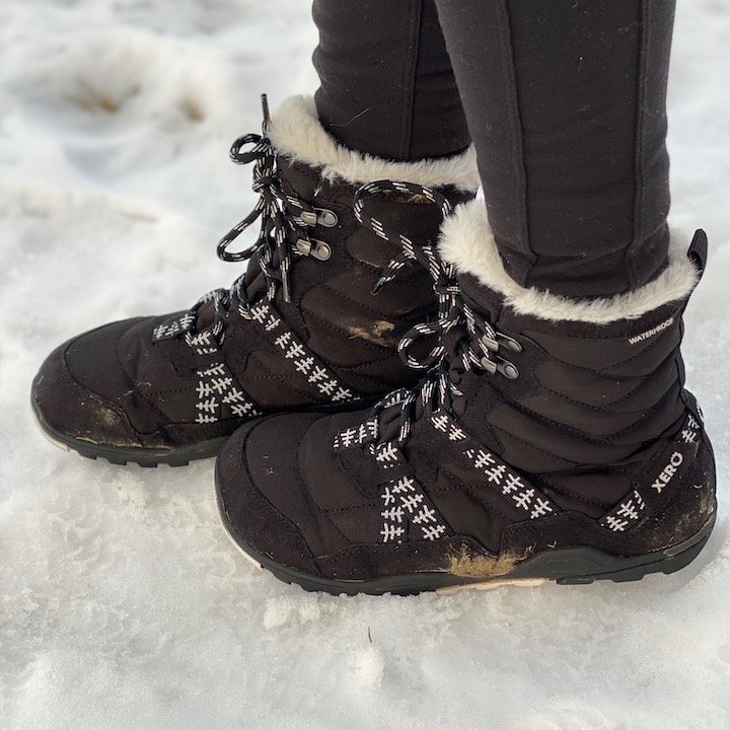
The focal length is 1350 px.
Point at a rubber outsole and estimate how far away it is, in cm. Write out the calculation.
Position in the image: (523, 573)
Opposite edges: (256, 565), (702, 549)
Span in the image = √((702 - 256)² + (565 - 549)²) = 446 px
Real span ≈ 24.6 cm
Distance from the camera = focal length · real span / span in the image = 1350 · 24.6 / 446 = 74.5 cm
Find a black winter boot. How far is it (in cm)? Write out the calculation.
Position in the image: (493, 444)
Opposite edges: (225, 525), (683, 387)
Span in the image = √((683 - 225)² + (525 - 387)²) = 478 px
Real span ≈ 25.9 cm
Distance from the camera = focal length · real span / span in the image = 1350 · 25.9 / 478 = 73.1 cm
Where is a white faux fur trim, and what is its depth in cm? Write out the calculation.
Position in the image: (544, 304)
Opposite edges: (439, 247), (682, 298)
Span in the image = √((682 - 439)² + (298 - 247)²) = 248 px
Real span ≈ 12.3 cm
Distance from the camera = focal length · real span / span in the image = 1350 · 12.3 / 248 = 67.0 cm
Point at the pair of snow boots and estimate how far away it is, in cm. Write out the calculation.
Position in the image: (402, 391)
Opposite edges: (62, 346), (711, 462)
Span in the image = √((711 - 62)² + (462 - 346)²) = 659 px
Real span ≈ 36.9 cm
Distance from the camera = focal length · real span / span in the image = 1350 · 36.9 / 659 = 75.6 cm
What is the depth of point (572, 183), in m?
0.62
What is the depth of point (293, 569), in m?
0.76
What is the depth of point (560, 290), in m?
0.66
